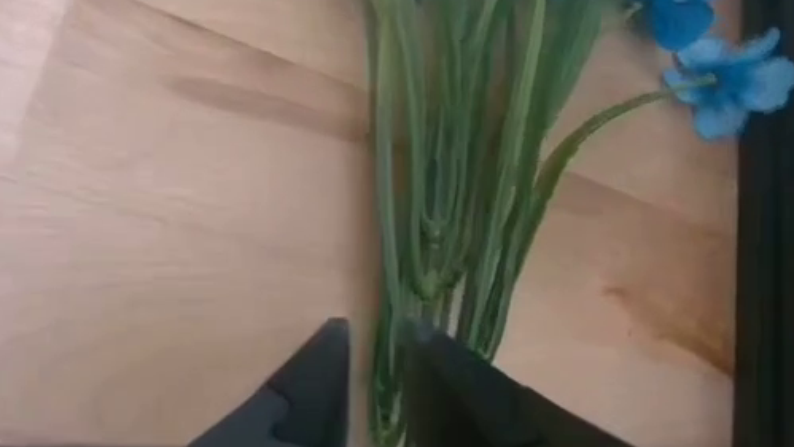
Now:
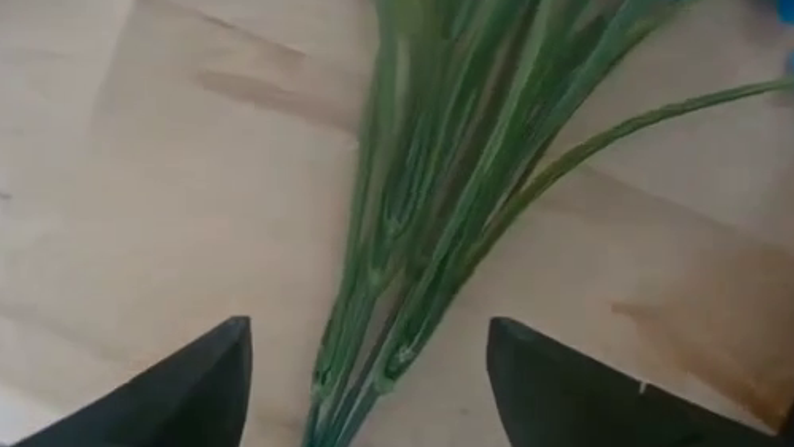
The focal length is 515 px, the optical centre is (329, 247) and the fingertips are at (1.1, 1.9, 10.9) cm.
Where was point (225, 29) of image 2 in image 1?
[196, 31]
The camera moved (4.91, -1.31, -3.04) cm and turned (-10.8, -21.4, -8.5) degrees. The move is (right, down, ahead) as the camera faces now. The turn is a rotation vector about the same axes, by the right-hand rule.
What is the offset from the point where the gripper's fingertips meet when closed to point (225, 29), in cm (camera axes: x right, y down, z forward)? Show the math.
Match in image 1: (196, 31)
Lens distortion: small
Without the rotation = (196, 31) rotated by (10.8, 21.4, 8.5) degrees = (432, -95)
Parallax in x = 432 - 225 = 207 px
Pixels from centre = 432 - 329 = 103 px
Depth = (focal length * move right - pixels from centre * move ahead) / parallax = (515 * 4.91 - 103 * (-3.04)) / 207 = (2528.65 - (-313.12)) / 207 = 2841.77 / 207 = 13.7 cm
Right of the camera = (x - centre x) * depth / focal length = (225 - 329) * 13.7 / 515 = -2.8 cm
Down from the camera = (y - centre y) * depth / focal length = (29 - 247) * 13.7 / 515 = -5.8 cm
Offset = (right, down, depth) - fingertips = (-2.8, -5.8, 13.7) - (1.1, 1.9, 10.9) = (-3.9, -7.7, 2.8) cm
Between the fingers? no
